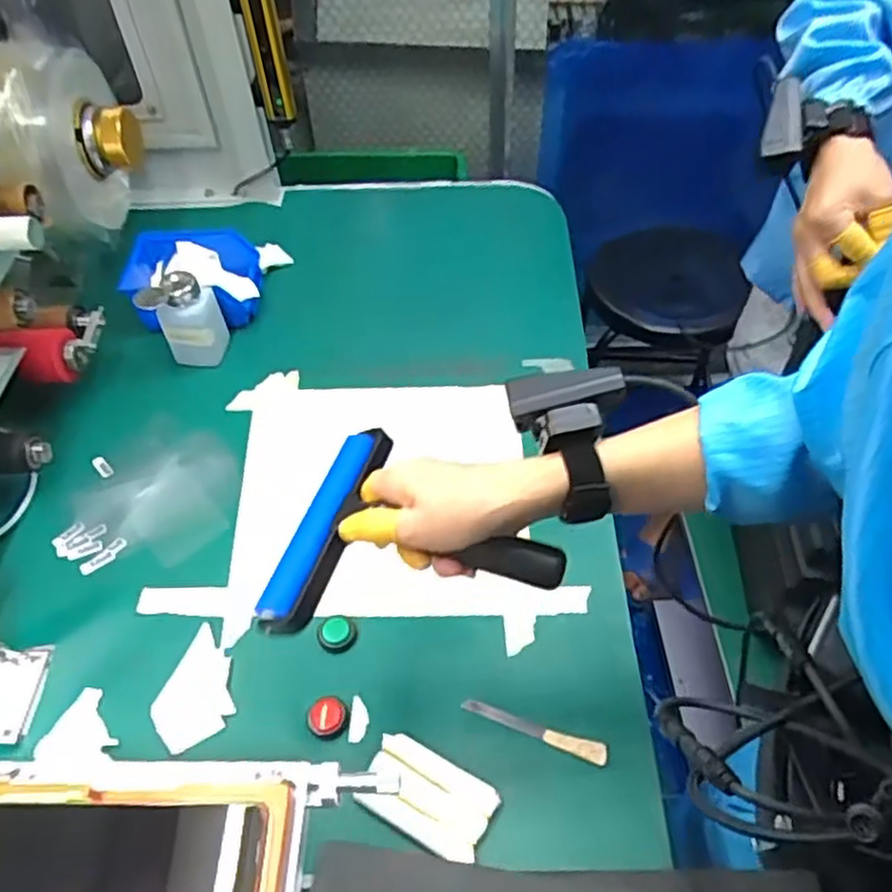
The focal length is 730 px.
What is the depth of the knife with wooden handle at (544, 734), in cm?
55.2
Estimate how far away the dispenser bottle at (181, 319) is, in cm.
78.0
